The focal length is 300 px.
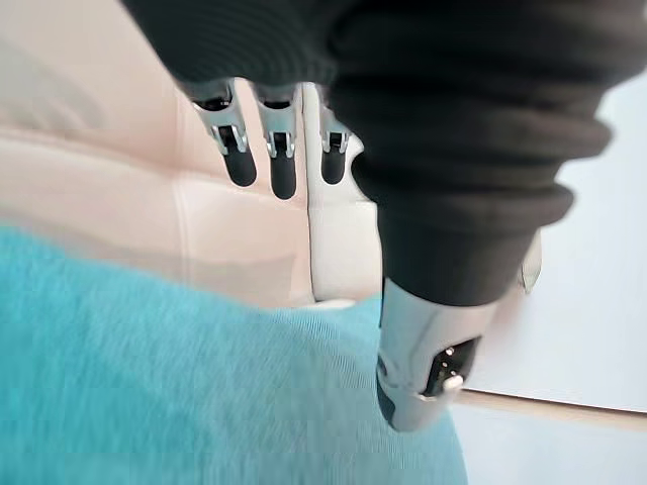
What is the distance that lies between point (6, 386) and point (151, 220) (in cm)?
21.0

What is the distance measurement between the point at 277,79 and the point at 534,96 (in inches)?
2.02

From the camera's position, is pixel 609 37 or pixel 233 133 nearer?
pixel 609 37

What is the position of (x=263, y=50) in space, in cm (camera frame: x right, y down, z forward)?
(-1.4, -4.0, 6.2)

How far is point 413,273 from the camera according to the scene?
0.227 ft

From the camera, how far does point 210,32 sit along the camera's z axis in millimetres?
60

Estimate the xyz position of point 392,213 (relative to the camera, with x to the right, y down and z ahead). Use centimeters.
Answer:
(1.3, -0.8, 6.5)

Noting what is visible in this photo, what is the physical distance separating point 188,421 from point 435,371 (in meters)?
0.087

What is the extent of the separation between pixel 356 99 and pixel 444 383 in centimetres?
7.3

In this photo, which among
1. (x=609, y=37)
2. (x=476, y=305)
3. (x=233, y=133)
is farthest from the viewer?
(x=233, y=133)

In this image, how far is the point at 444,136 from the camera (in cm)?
5.3

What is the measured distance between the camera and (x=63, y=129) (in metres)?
0.217

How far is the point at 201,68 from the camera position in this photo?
71 millimetres

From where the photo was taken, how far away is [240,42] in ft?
0.201

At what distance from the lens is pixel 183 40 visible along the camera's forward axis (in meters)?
0.064

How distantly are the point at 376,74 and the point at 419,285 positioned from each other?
1.72 inches

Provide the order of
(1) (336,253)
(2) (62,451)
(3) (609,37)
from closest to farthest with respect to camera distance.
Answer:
(3) (609,37)
(2) (62,451)
(1) (336,253)

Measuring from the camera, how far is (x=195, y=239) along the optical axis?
0.321m

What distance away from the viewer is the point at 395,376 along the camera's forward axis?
0.281 feet

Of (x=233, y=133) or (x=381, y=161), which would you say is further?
(x=233, y=133)

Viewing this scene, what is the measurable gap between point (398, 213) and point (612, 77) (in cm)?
4.0

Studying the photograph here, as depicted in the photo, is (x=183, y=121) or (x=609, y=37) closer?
(x=609, y=37)

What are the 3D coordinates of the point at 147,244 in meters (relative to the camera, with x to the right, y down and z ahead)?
(-0.164, -0.006, 0.273)
